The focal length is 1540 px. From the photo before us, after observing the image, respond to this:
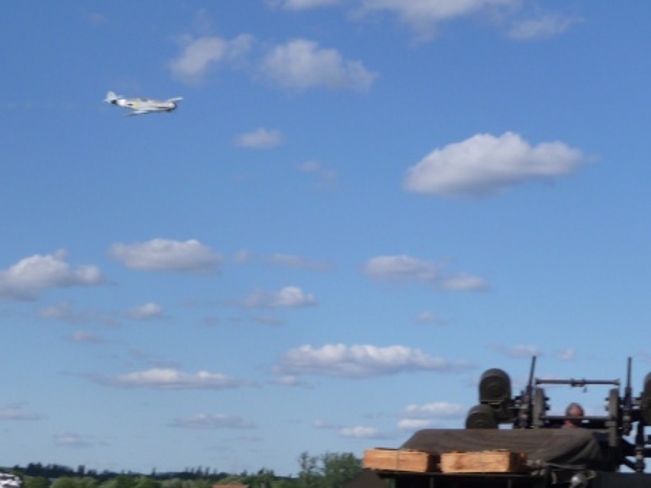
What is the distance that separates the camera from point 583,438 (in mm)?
13976

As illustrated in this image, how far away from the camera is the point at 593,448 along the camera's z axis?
45.9 ft

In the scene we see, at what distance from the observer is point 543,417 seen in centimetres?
1606

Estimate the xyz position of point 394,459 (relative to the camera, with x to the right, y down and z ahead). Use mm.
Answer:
(611, 1906, 13594)

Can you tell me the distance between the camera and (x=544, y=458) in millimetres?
13468

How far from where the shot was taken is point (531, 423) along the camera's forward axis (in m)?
16.0

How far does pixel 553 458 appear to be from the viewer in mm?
13518

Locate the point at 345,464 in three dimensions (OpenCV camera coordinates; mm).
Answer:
(870, 9505, 66377)

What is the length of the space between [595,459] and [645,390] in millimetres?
1922

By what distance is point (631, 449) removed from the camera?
1560cm

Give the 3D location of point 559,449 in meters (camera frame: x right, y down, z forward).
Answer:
(2.06, 1.82, 13.64)

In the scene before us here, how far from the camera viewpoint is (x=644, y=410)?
15.6 meters

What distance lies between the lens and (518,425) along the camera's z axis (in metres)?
16.1

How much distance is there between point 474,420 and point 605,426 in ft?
4.36
